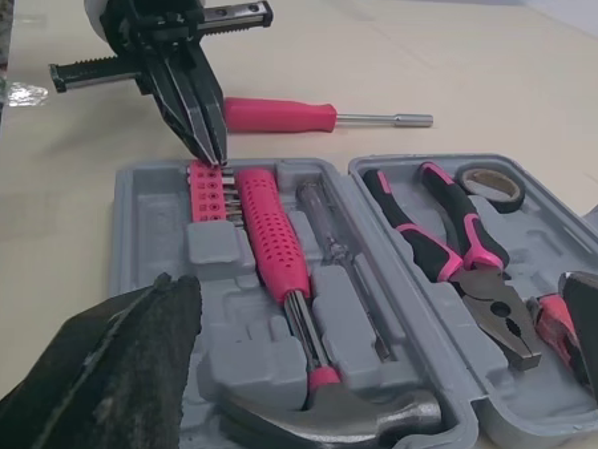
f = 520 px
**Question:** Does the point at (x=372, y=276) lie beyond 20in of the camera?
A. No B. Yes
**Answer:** A

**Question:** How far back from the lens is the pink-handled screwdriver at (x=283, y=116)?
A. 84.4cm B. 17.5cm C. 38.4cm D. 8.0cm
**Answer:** C

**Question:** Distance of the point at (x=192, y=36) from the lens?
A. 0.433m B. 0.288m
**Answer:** B

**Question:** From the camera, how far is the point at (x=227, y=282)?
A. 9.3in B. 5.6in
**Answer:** A

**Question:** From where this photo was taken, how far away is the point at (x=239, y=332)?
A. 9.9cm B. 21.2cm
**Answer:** B

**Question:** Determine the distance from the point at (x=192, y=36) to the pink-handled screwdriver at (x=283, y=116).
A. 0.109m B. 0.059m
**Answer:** A

